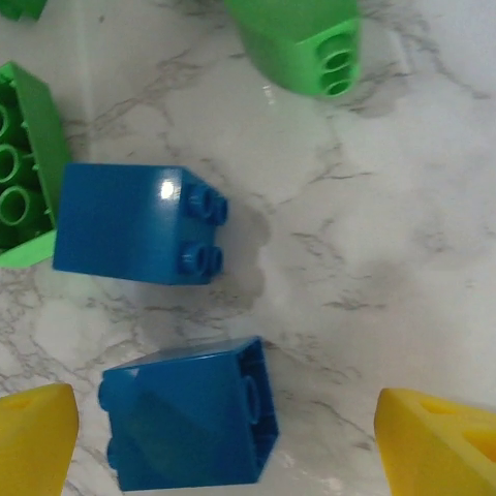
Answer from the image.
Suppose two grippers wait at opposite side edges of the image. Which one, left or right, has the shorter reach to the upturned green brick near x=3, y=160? left
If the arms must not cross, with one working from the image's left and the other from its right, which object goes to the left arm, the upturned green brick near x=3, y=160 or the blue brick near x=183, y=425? the upturned green brick
